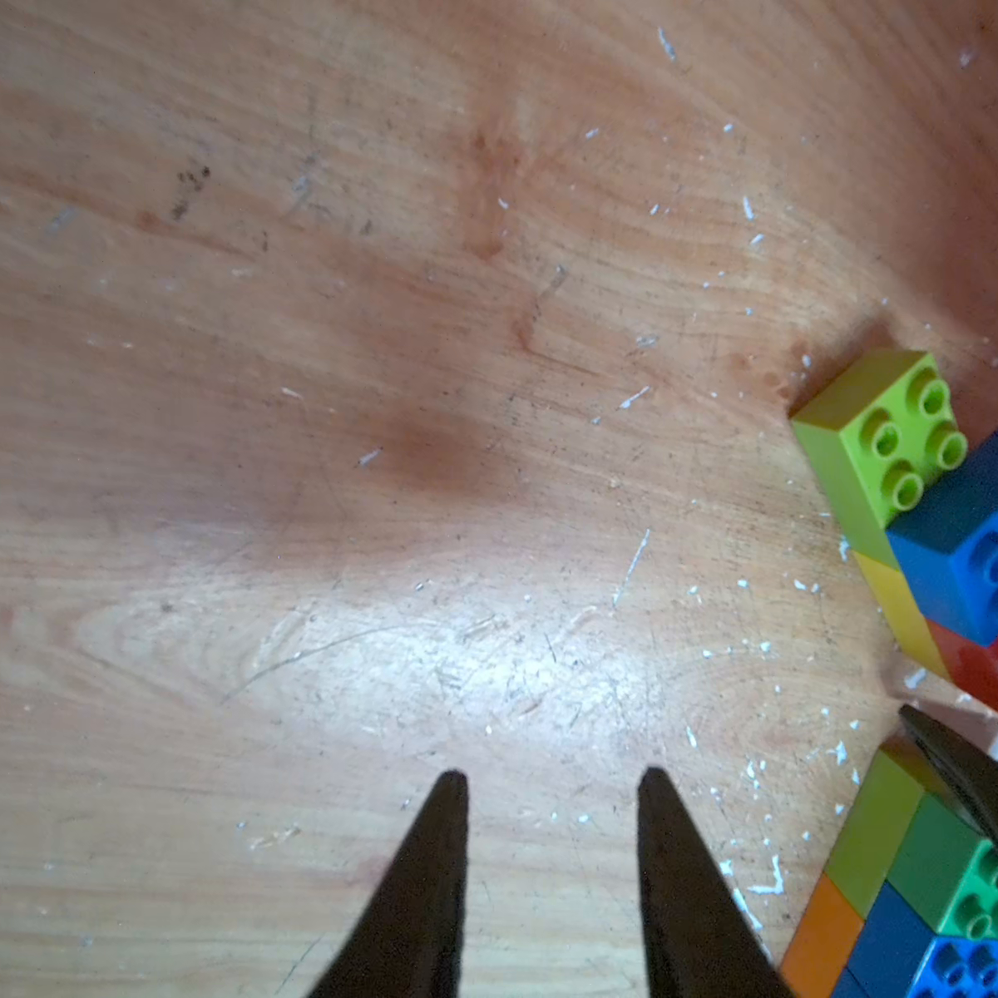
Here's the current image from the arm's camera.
Q1. What's the left-right and up-down distance between where the gripper is pointing and the green brick at pixel (x=878, y=434), in centimetres?
A1. Move 8.1 cm to the right and 3.6 cm up to align with the green brick at pixel (x=878, y=434).

Q2. From where this photo was taken, how far away is the green brick at pixel (x=878, y=434), in centimetres?
A2. That's 13.9 cm.

